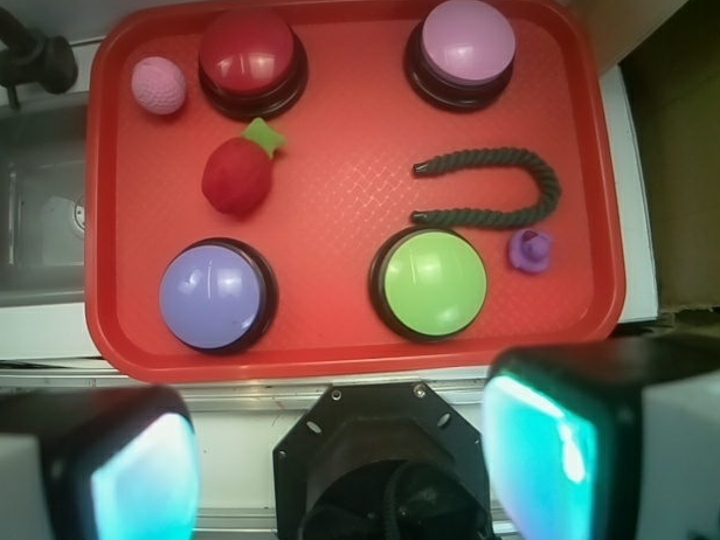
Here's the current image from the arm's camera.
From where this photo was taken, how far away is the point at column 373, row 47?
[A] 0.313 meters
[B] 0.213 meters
[A]
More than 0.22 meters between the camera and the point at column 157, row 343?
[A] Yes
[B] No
[A]
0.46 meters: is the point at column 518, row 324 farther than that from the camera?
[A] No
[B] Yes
[A]
